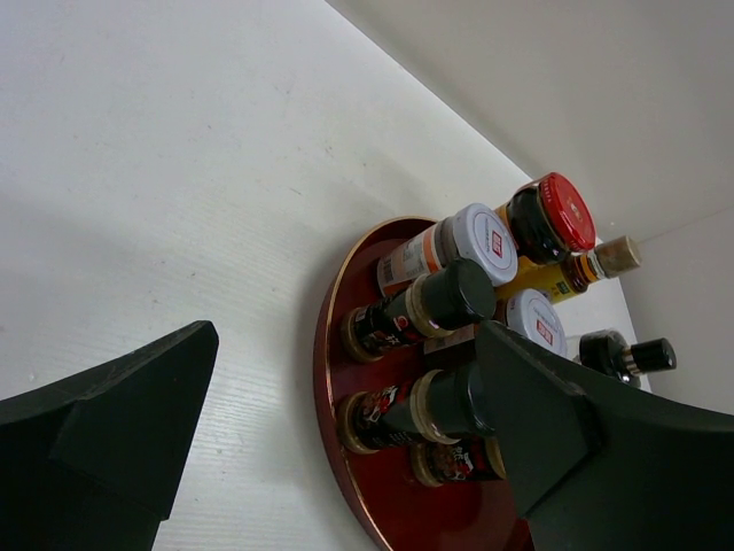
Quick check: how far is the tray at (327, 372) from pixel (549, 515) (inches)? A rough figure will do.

About 7 inches.

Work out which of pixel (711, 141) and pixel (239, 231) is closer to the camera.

Pixel (239, 231).

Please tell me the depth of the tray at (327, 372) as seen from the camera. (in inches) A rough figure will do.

About 11 inches.

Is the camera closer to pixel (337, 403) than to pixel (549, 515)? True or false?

False.

